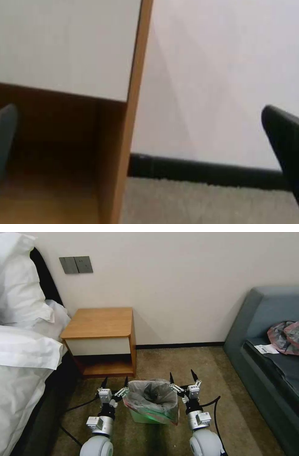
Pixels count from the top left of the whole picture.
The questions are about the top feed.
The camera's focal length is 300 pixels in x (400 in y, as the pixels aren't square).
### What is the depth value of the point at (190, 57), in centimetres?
72.7 cm from the camera.

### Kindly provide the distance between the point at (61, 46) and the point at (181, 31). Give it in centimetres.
Roughly 41.8 cm in a straight line.

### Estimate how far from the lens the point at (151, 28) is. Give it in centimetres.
Depth: 68.2 cm.

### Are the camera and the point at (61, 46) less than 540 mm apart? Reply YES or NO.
YES

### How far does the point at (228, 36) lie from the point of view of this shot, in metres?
The depth is 0.733 m.

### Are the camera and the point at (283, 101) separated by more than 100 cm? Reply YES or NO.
NO

